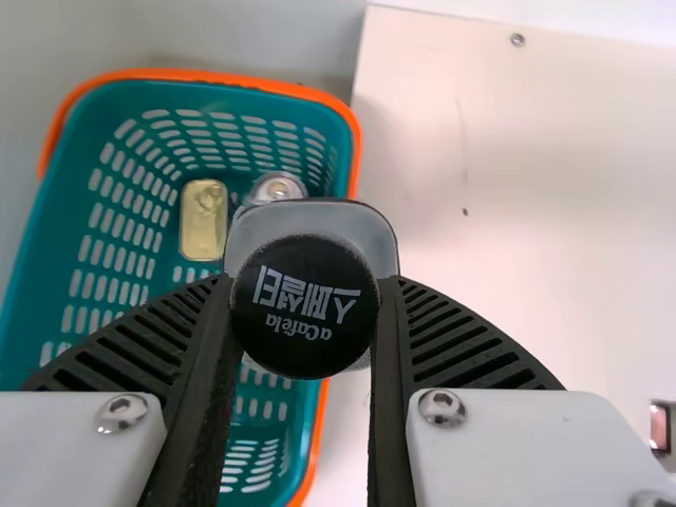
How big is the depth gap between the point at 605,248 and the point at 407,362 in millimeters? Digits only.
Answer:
318
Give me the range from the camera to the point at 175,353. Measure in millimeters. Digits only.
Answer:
89
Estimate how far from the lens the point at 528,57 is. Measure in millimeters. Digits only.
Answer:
449
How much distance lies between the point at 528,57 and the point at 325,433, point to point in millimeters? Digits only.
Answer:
442
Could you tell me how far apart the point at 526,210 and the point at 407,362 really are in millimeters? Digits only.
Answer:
374
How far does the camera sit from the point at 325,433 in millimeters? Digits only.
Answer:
366
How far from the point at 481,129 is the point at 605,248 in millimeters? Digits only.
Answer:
172
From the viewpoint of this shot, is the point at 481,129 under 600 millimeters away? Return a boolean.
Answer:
True
